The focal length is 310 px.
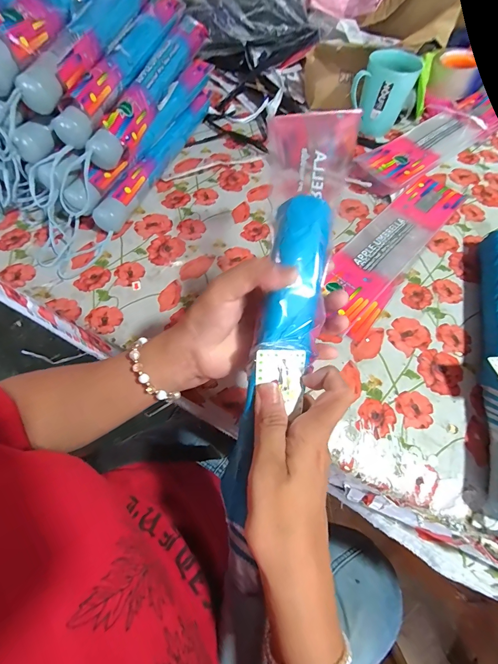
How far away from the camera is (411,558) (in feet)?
2.785

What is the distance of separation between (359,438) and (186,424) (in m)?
0.287

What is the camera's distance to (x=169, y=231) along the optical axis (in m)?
0.428

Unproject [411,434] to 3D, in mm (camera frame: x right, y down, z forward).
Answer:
(161, 102, 306)

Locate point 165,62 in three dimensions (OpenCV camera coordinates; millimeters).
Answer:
(-121, -390, 448)

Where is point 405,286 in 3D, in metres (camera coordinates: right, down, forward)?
(0.201, -0.058, 0.397)

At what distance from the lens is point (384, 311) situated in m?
0.376

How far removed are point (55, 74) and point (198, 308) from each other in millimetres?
344

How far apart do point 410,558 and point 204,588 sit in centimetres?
89.2

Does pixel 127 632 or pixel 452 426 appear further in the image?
pixel 452 426

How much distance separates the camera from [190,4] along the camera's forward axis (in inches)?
24.44

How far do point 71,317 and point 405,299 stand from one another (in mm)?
404

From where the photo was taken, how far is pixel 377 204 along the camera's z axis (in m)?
0.474

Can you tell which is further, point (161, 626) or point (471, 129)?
point (471, 129)

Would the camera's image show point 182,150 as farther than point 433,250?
Yes

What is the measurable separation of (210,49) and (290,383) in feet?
2.506

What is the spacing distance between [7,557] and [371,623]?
403 millimetres

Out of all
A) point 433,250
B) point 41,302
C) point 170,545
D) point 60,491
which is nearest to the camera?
point 60,491

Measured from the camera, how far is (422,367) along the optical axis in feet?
1.125

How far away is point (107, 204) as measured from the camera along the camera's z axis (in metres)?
0.400

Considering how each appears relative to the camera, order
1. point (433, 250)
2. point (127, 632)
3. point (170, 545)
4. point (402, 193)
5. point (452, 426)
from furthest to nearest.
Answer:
point (402, 193)
point (433, 250)
point (452, 426)
point (170, 545)
point (127, 632)

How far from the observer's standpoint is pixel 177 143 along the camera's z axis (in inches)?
19.69

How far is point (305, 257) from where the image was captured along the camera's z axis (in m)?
0.229
